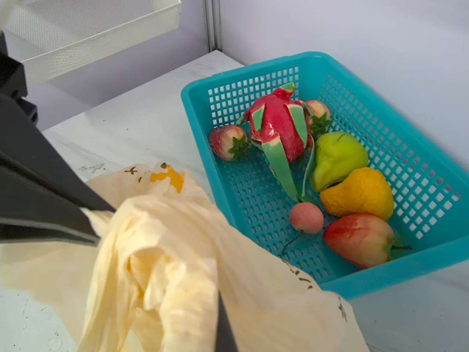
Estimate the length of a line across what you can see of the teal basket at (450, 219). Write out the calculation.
Physical size ≈ 36.6 cm
Edges: (208, 77), (433, 270)
Size in the image = √((433 - 208)² + (270 - 77)²) = 296 px
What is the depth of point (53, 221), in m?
0.11
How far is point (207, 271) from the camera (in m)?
0.08
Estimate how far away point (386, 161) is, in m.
0.39
